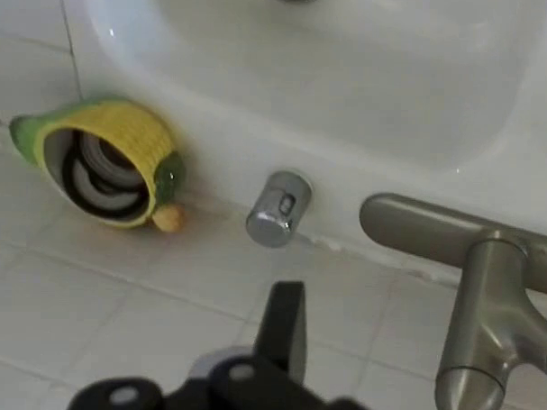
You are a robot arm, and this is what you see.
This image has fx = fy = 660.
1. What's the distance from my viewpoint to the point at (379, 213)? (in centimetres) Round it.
The camera is 58 cm from the point at (379, 213).
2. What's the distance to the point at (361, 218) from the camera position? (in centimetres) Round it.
Its depth is about 59 cm.
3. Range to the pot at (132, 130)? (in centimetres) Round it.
Roughly 58 cm.
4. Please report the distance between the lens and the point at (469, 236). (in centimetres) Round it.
I'd estimate 55 cm.
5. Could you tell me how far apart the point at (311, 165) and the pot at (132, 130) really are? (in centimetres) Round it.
That's roughly 15 cm.
